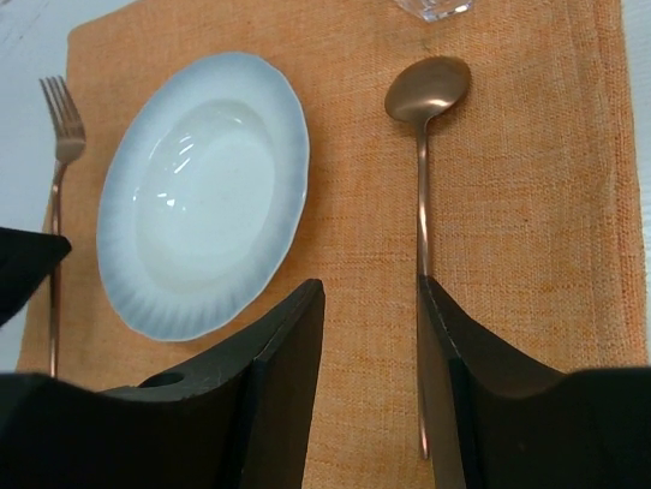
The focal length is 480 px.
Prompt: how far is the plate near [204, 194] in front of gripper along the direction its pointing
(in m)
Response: 0.141 m

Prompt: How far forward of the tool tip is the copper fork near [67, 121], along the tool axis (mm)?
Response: 265 mm

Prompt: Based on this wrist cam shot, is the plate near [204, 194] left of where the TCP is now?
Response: yep

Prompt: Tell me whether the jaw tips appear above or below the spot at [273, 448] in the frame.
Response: above

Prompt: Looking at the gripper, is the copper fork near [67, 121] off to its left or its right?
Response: left

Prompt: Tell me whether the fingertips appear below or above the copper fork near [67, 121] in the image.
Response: below

